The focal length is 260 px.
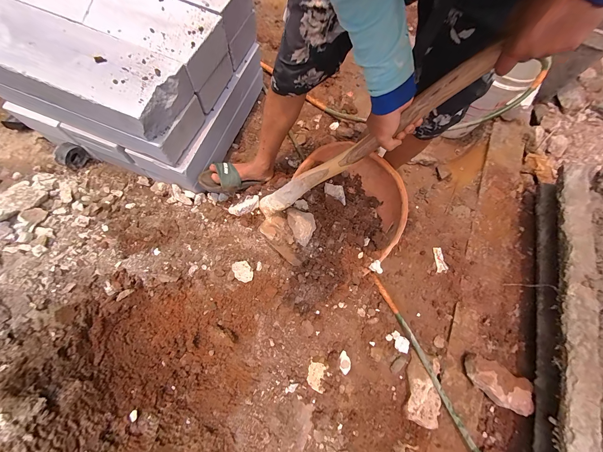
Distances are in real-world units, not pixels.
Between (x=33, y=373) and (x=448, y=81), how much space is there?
1.018 metres

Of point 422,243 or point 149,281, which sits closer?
point 149,281

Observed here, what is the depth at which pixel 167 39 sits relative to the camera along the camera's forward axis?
68.9 cm

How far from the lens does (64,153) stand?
33.99 inches

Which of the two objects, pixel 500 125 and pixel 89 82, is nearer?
pixel 89 82

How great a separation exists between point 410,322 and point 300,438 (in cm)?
54.0

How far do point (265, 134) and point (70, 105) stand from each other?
50.8cm

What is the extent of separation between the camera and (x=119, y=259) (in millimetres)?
805

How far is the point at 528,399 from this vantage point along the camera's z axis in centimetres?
85.9

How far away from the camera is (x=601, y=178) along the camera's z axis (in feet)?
3.186

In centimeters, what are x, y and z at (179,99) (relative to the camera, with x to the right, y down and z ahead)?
(-33.1, -34.4, 70.3)

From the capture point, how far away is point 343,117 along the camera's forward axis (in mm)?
1193

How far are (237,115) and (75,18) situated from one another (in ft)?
1.650

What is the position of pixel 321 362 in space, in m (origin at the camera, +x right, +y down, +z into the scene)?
(0.065, 0.453, 0.857)

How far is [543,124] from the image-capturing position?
128.9cm

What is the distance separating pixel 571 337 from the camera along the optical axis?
79.1 cm

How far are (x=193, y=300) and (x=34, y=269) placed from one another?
0.410 m

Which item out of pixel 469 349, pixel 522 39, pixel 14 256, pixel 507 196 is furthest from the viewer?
pixel 507 196

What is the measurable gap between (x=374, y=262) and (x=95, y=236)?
90.6 centimetres

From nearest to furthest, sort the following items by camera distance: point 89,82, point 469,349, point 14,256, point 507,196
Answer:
point 89,82 < point 14,256 < point 469,349 < point 507,196

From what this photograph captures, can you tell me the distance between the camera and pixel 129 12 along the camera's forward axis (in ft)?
2.335

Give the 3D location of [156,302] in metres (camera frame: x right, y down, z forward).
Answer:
(-0.460, 0.243, 0.819)

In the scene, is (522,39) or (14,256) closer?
(522,39)
